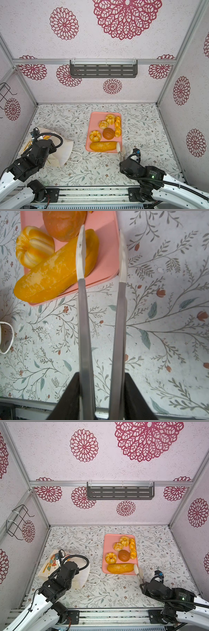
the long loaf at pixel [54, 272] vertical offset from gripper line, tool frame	0.06m up.
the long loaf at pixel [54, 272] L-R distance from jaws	0.08m to the left.
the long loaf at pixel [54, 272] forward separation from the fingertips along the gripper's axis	0.15m.
